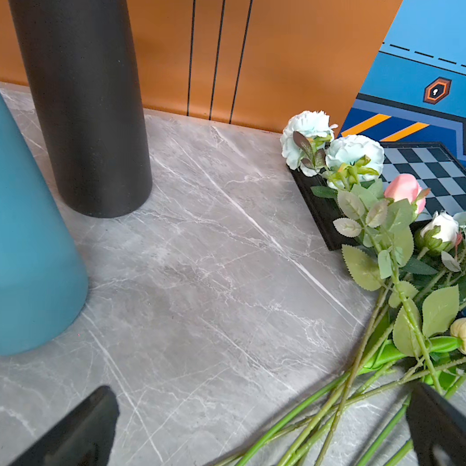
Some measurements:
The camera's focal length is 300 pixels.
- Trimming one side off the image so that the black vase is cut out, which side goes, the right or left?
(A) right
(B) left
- B
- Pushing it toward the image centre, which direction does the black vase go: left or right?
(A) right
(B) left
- A
